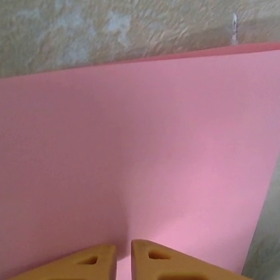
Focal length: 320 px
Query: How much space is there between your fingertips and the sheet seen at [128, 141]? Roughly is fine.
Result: 4cm
